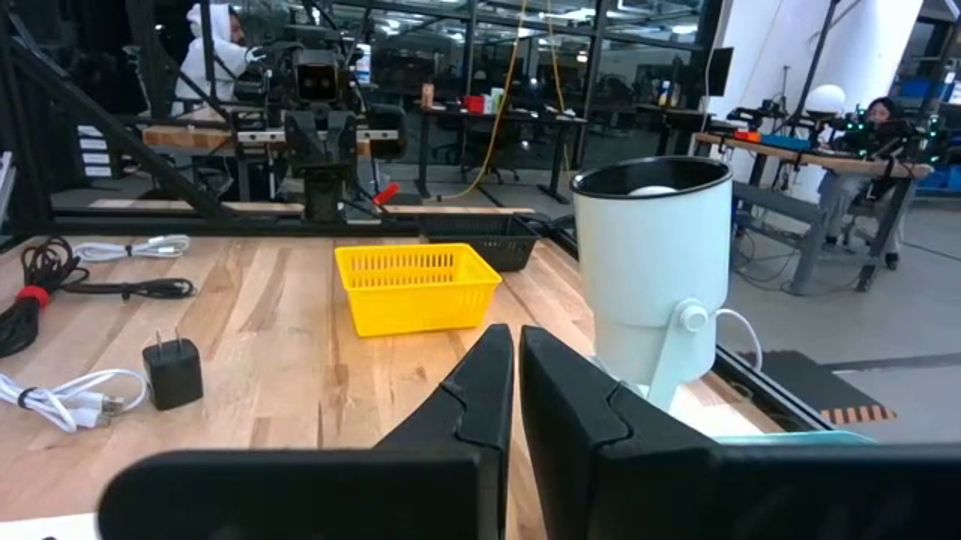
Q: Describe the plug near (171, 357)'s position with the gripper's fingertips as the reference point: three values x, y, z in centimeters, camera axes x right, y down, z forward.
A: (-22.7, 4.6, 23.5)
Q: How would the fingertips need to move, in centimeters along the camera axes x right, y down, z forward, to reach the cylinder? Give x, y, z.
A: (9.7, -5.7, 19.0)
